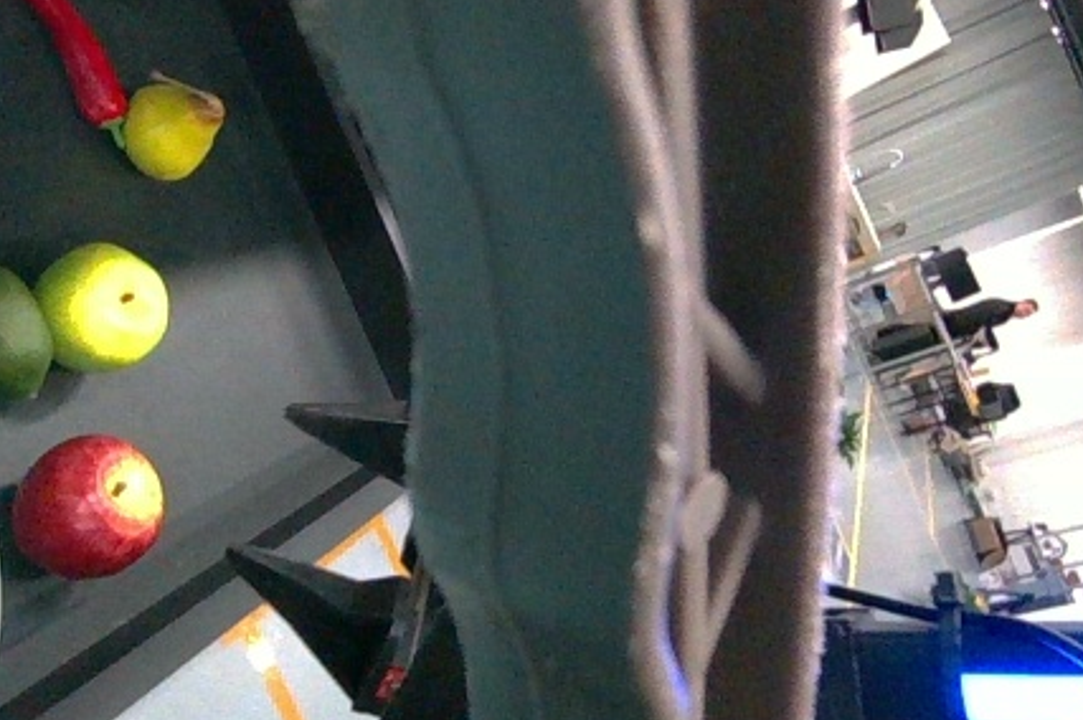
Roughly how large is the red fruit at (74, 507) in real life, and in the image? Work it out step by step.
Real size ≈ 7.9 cm
Endpoints: (13, 507), (163, 507)
Size in the image = 163 - 13 = 150 px
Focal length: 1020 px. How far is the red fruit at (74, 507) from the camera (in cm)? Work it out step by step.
Distance = focal length * real size / size in the image = 1020 * 7.9 / 150 = 53.7 cm
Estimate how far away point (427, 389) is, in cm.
6.6
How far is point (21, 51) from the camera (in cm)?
70.3
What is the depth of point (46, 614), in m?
0.57
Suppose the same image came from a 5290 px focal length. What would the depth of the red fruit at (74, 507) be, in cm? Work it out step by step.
Distance = focal length * real size / size in the image = 5290 * 7.9 / 150 = 278.6 cm
